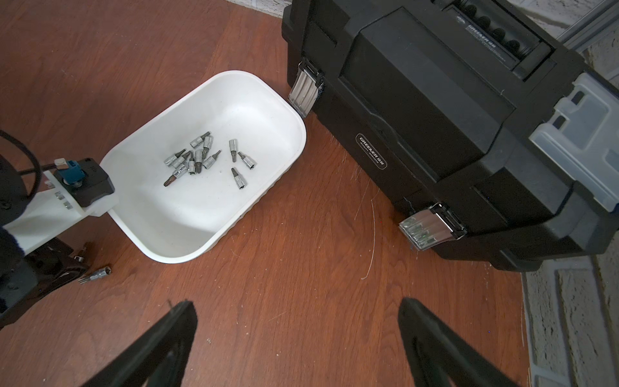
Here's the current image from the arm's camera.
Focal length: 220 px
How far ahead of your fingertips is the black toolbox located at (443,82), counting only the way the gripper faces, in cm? 16.2
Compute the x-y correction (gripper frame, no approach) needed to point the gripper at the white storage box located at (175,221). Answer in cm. left: 17.4, down: 8.2
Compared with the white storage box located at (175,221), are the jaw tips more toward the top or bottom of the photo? bottom
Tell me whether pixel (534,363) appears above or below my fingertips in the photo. below
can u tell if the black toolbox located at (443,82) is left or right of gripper right
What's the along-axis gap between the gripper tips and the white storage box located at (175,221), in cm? 18.8
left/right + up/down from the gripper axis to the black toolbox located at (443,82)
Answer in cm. right: 13.3, up: 8.1
